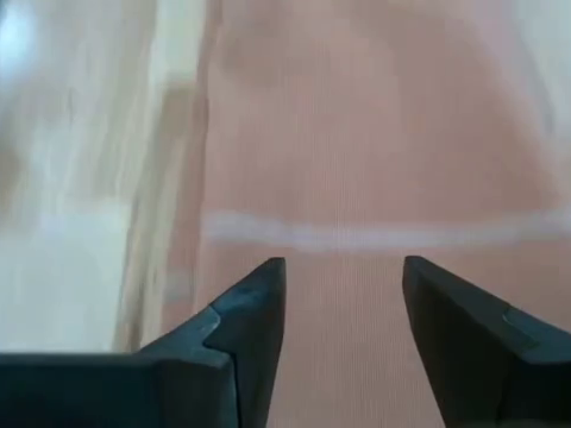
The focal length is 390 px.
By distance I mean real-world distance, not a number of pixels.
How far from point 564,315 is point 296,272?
0.113 meters

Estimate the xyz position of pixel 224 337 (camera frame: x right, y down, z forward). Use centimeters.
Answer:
(-1.0, 2.0, 6.4)

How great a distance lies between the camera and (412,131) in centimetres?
18.8

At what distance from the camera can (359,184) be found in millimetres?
180

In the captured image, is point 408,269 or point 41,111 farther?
point 41,111

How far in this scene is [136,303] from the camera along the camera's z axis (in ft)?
0.558

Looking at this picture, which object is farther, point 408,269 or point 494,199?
point 494,199

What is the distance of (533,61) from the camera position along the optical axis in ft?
0.641

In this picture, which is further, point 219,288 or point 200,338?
point 219,288

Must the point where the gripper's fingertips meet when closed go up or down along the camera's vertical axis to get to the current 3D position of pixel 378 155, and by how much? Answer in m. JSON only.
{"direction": "up", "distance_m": 0.047}

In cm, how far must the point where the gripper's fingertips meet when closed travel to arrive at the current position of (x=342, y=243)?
6.3

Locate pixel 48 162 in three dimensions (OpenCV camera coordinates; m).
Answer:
(-0.118, -0.026, 0.200)

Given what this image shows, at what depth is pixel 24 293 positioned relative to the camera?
6.96 inches

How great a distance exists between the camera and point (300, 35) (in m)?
0.214

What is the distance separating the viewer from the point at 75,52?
223 mm

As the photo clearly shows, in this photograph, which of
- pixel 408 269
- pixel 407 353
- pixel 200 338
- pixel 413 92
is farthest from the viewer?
pixel 413 92

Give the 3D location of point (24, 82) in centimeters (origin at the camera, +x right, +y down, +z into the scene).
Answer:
(-14.1, -7.2, 21.9)

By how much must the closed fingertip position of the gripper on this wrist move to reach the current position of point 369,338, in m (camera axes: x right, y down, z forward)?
(0.016, 0.032, 0.048)

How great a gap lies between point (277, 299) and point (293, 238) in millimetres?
84

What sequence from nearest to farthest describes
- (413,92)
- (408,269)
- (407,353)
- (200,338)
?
(200,338) → (408,269) → (407,353) → (413,92)

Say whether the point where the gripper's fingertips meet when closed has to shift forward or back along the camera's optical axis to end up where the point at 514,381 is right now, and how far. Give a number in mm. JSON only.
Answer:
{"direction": "back", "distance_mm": 51}

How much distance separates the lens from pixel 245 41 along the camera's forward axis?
21.6cm

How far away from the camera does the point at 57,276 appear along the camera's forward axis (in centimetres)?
17.8

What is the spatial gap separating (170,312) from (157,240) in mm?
33

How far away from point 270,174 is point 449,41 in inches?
4.89

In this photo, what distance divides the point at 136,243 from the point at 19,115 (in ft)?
0.334

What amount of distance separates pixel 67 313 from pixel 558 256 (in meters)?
0.215
